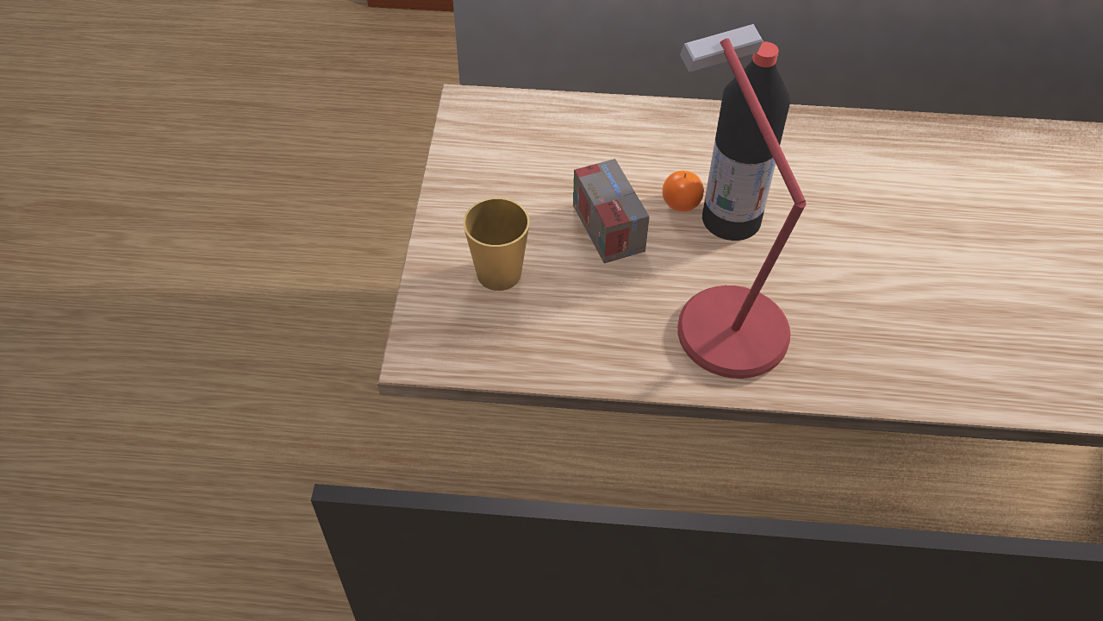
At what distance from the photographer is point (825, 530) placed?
1114 mm

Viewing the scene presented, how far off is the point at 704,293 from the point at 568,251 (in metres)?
0.209

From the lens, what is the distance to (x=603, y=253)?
1.501 metres

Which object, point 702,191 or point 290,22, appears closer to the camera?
point 702,191

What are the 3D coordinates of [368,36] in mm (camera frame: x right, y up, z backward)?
(-538, 804, -3105)

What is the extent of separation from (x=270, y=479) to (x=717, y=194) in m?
1.210

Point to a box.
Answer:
(610, 210)

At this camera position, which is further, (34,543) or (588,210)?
(34,543)

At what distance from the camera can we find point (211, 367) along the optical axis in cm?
238.3

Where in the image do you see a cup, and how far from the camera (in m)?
(497, 229), 1.481 m

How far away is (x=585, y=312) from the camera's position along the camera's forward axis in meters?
1.461

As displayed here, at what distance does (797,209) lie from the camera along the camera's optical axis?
45.52 inches

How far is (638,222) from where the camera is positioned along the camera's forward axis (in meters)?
1.470

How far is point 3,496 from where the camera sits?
2.185 metres

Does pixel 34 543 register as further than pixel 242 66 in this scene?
No

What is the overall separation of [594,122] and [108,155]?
65.48 inches

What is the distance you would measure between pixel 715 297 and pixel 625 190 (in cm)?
20.0

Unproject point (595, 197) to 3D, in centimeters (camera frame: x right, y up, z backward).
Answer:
(6.1, 15.8, -148.9)

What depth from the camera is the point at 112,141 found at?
9.280ft
